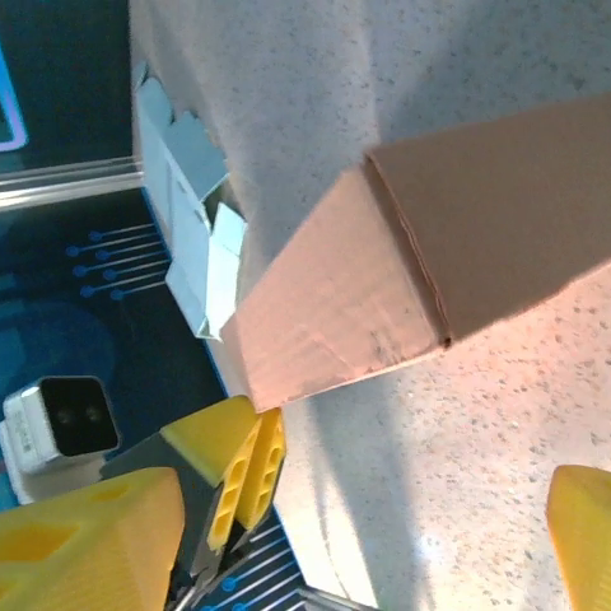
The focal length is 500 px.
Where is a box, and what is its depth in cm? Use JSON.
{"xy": [461, 225], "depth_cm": 9.7}
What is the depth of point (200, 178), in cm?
45.6
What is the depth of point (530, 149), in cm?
11.2
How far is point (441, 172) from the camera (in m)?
0.098
